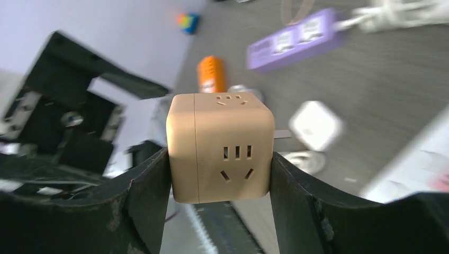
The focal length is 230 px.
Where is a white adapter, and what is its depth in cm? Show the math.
Location: (315, 124)
Edges: (298, 110), (333, 141)
Apparent size = √((333 − 298)² + (141 − 110)²) = 47 px
True size ≈ 7.0 cm
Depth = focal length × true size / apparent size = 230 × 7.0 / 47 = 34.3 cm
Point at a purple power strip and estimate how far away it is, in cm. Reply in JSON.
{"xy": [311, 38], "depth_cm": 33.1}
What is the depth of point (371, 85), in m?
0.288
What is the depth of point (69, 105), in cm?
22.6
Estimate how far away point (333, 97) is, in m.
0.325
